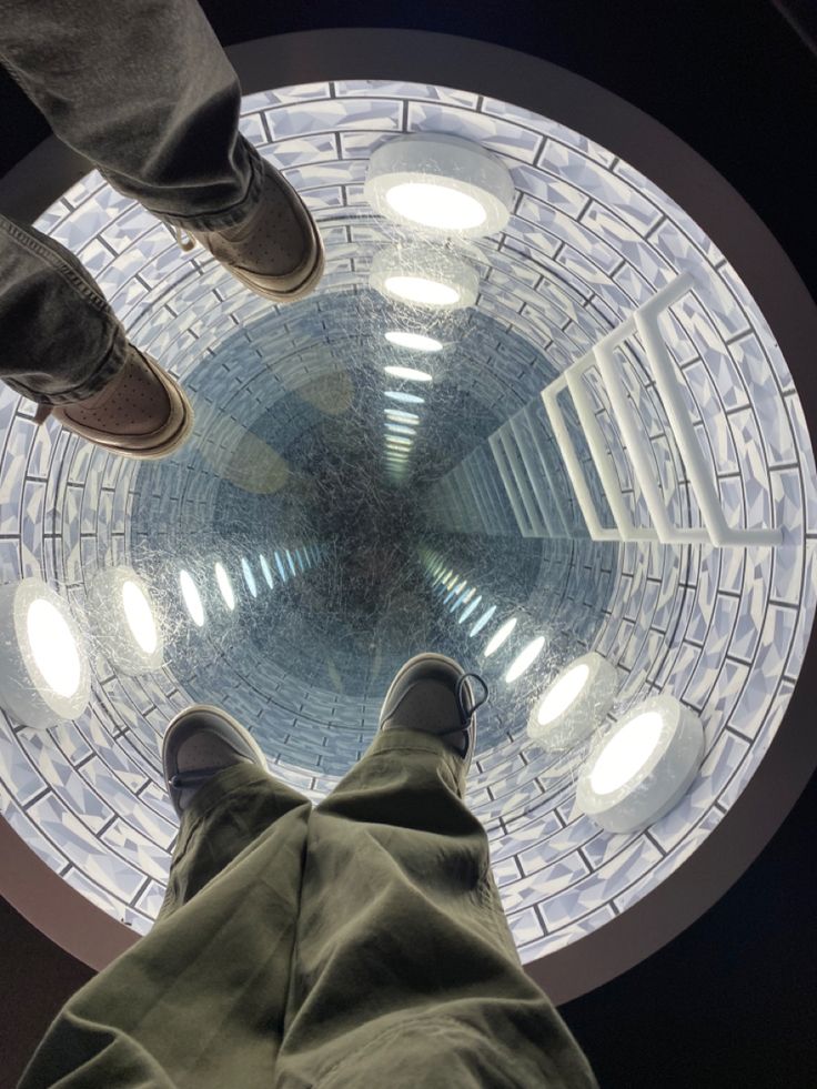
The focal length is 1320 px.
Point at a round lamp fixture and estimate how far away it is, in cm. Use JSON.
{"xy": [642, 766], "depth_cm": 146.3}
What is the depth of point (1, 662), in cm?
144.2
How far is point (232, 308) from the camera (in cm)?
172.2
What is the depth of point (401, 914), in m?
0.996
